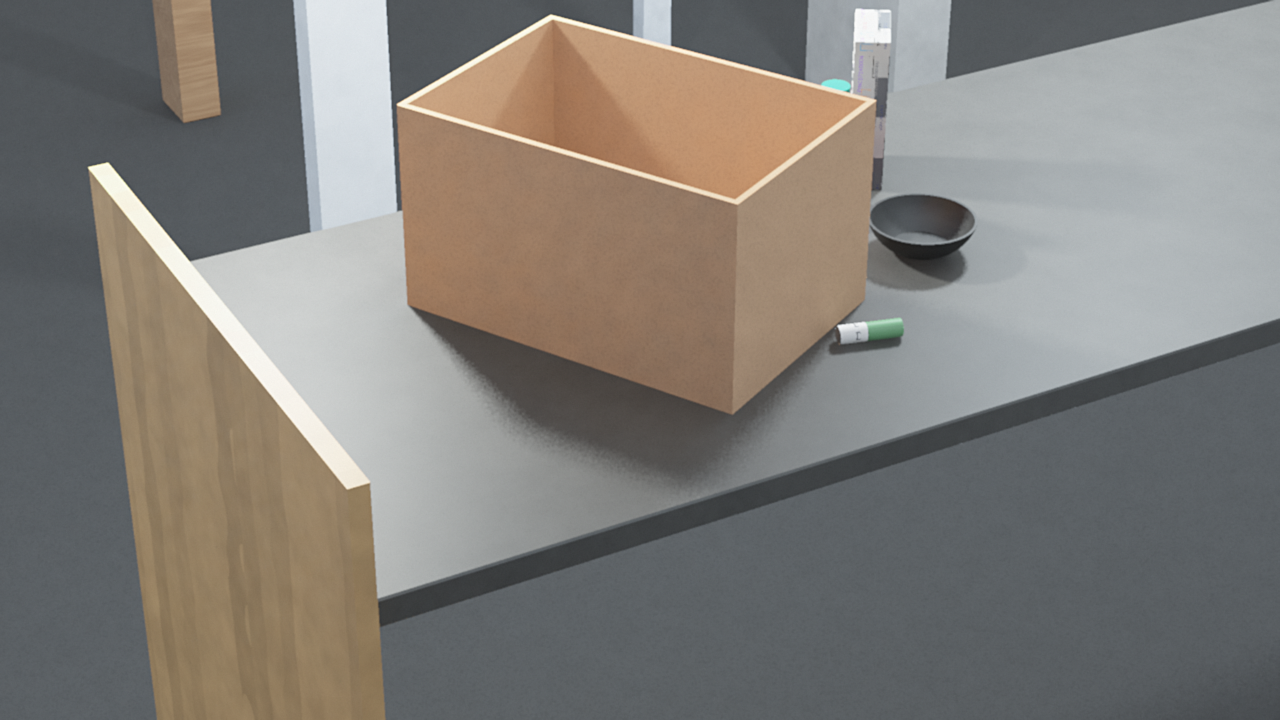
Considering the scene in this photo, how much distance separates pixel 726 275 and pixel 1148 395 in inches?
76.61

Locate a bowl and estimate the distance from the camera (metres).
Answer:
[922,225], 2.616 metres

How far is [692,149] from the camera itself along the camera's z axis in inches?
99.41

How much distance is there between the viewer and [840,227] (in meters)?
2.396

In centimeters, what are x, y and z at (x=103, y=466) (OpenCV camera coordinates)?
(-83.2, 16.5, 384.0)

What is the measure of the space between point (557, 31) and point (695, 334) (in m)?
0.434

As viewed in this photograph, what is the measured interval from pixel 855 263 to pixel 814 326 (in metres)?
0.087

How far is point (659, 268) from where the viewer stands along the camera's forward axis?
2278 millimetres

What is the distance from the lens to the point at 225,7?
540.0 cm

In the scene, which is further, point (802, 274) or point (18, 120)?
point (18, 120)

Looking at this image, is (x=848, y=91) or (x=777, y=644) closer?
(x=848, y=91)

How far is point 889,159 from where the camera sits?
2.769 m

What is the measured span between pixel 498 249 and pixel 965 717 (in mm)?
1248

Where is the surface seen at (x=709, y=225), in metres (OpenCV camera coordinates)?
(0.062, -0.121, 2.223)

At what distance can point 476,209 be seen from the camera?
2373 millimetres

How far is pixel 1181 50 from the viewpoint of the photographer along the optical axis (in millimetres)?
3029

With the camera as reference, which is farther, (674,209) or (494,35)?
(494,35)

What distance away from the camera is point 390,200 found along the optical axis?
4.162 metres
